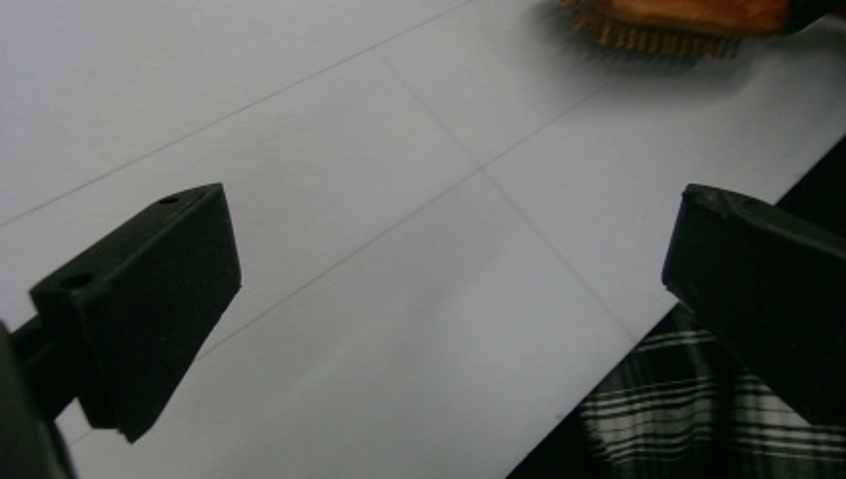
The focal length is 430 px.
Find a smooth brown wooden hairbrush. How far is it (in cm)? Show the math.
Location: (695, 28)
Edges: (577, 28), (801, 28)
Apparent size = 801 - 577 = 224 px
Physical size ~ 12.8 cm
Depth = focal length * physical size / apparent size = 430 * 12.8 / 224 = 24.6 cm
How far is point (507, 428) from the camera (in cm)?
16.8
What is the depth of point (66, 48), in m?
0.208
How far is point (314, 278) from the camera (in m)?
0.181
